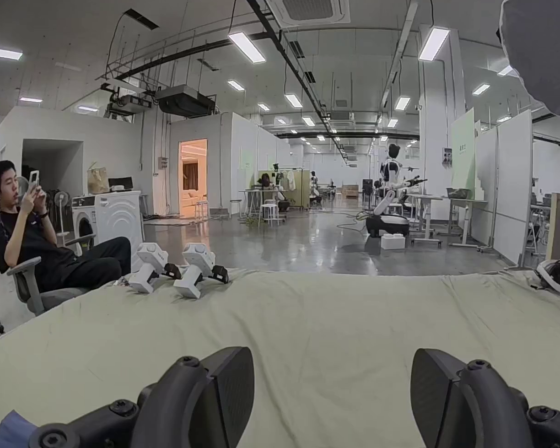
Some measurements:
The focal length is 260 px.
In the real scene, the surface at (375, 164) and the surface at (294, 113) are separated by 2.96 metres, point to point.
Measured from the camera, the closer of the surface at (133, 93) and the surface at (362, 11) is the surface at (362, 11).
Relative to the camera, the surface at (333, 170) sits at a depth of 7.06 metres.
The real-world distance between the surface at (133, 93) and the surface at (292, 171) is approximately 5.04 metres.
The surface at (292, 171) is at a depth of 7.17 metres.
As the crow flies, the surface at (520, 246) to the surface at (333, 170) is 5.51 metres.
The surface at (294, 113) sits 7.52 metres from the camera.
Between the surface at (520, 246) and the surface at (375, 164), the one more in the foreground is the surface at (520, 246).
